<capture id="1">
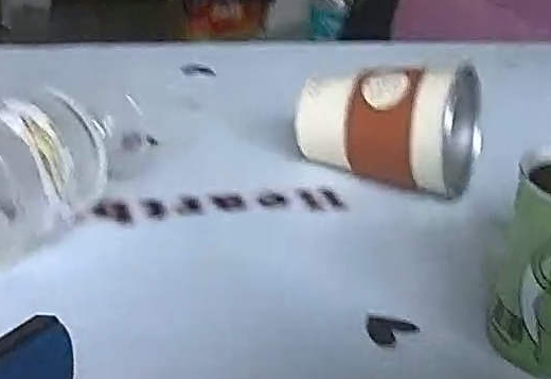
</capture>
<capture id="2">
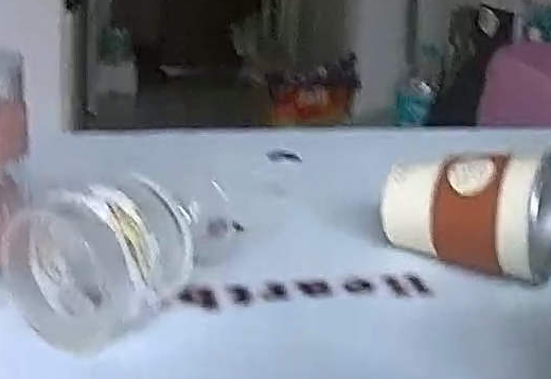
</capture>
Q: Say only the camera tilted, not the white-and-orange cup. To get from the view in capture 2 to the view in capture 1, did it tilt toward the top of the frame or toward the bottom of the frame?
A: toward the bottom of the frame
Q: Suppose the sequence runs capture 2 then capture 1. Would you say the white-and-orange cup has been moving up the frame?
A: yes
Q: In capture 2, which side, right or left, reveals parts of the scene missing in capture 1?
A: left
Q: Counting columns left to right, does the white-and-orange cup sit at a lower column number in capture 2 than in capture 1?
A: no
